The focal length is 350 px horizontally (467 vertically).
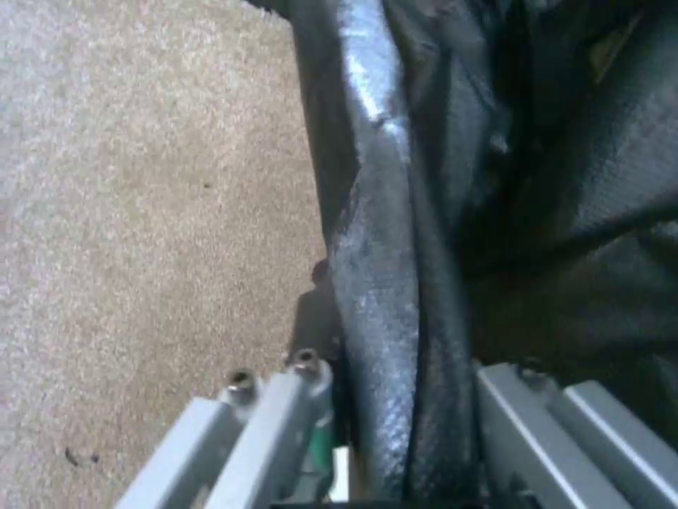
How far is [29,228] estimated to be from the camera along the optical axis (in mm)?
296

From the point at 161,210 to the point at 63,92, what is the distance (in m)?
0.13

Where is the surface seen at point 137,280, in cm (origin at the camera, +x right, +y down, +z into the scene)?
(-18.3, 1.5, 30.9)

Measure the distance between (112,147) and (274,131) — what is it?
0.16 metres

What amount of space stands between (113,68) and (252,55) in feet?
0.48

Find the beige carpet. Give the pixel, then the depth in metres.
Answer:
(141, 213), 0.326 metres

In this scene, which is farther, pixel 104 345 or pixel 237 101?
pixel 237 101

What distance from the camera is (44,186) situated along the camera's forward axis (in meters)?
0.31

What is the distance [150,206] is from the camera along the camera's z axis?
0.33 meters

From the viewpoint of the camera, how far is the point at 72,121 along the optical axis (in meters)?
0.33

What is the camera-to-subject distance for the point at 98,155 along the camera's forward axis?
32.9cm

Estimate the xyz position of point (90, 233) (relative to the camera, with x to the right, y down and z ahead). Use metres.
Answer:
(-0.225, -0.016, 0.309)

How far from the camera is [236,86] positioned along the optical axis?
1.283ft

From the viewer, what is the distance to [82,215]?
0.31 m

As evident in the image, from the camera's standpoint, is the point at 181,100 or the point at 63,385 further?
the point at 181,100

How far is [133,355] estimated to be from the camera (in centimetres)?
29.2

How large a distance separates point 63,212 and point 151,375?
0.458 ft

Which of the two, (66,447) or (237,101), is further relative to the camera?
(237,101)
